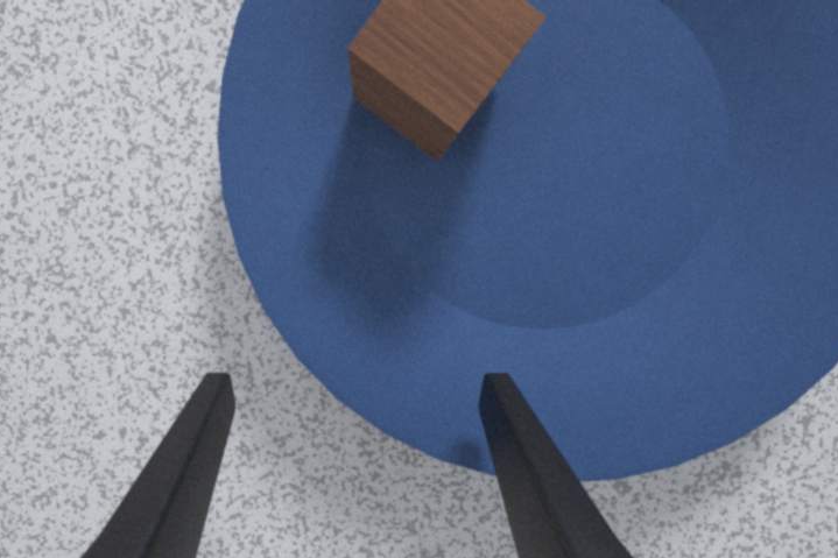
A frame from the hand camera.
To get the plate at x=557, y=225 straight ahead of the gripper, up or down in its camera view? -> up
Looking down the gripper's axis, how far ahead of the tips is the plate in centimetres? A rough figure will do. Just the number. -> 4
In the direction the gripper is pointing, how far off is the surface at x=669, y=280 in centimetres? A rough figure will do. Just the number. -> 3
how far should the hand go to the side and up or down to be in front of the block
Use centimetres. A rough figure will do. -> right by 2, up by 8
